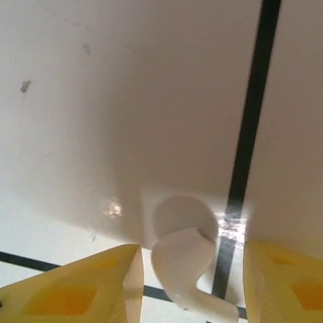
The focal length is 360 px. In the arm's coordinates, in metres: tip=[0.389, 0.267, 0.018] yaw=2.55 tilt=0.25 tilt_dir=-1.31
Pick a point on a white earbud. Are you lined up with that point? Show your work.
White earbud: pixel (181, 263)
Going straight down, the gripper lands at: (192, 261)
Error right in the image ≈ -0.002 m
Error up in the image ≈ 0.001 m
Image right, in the arm's axes = (cos(yaw), sin(yaw)) = (cos(2.55), sin(2.55)) = (-0.830, 0.558)
Image up, in the arm's axes = (-sin(yaw), cos(yaw)) = (-0.558, -0.830)
Move = error right × image right + error up × image up = -0.002 × (-0.830, 0.558) + 0.001 × (-0.558, -0.830) = (0.001, -0.002) m
Goal = tip + move = (0.389, 0.267) + (0.001, -0.002) = (0.390, 0.265) m
Length of the move = √(0.001² + (-0.002)²) = 0.002 m
Lined up (within 0.02 m)? 0.002 < 0.02, so yes
